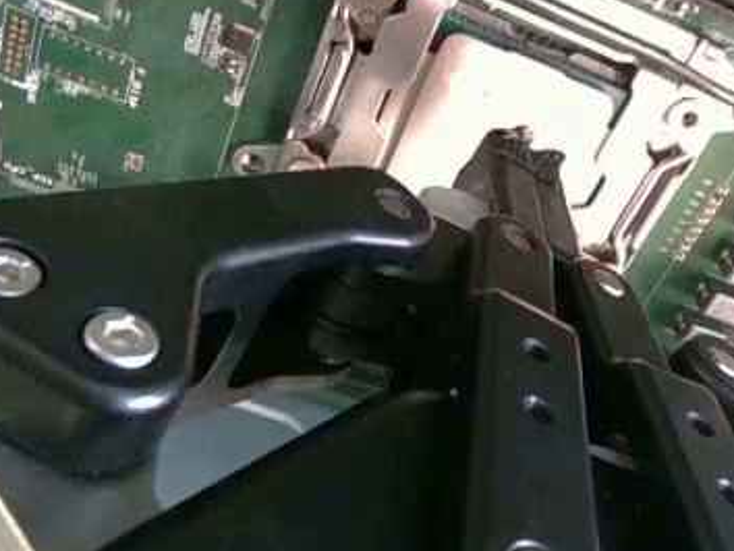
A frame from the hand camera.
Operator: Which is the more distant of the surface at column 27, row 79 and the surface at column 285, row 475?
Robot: The surface at column 27, row 79.
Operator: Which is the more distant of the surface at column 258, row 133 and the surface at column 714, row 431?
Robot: The surface at column 258, row 133.
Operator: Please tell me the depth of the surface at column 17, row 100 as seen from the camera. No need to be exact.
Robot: 189 mm.
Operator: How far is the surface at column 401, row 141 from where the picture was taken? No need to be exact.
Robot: 174 mm.
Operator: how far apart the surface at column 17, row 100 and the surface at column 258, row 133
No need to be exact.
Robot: 54 mm.
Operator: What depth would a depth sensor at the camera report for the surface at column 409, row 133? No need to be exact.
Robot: 173 mm.
